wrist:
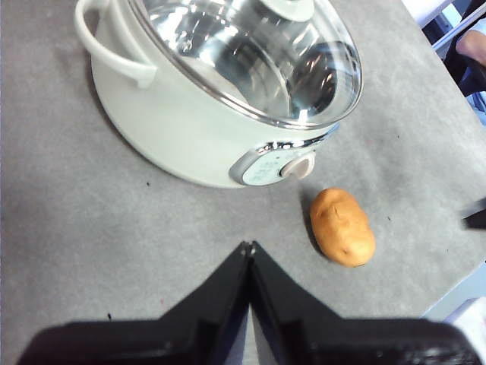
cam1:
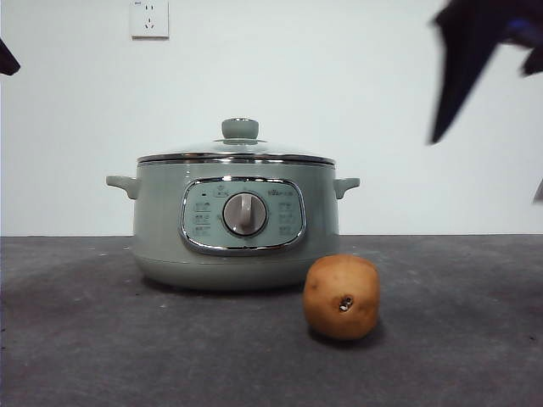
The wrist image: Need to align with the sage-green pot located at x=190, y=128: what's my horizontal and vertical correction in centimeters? left 4.7 and up 1.5
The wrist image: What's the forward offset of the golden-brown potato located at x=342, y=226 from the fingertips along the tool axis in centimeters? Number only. 23.7
